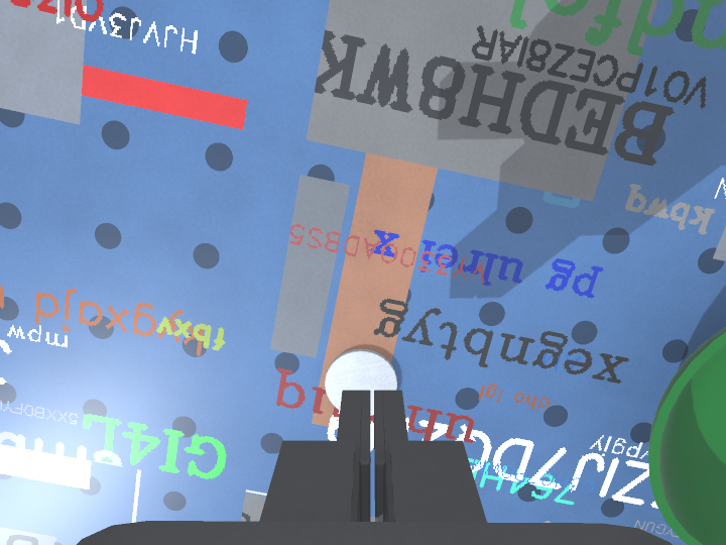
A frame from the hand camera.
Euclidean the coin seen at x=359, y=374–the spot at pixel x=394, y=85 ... 4 inches
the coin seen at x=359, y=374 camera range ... 6 inches
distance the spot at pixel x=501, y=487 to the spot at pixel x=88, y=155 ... 7 inches
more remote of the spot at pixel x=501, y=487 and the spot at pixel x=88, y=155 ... the spot at pixel x=501, y=487
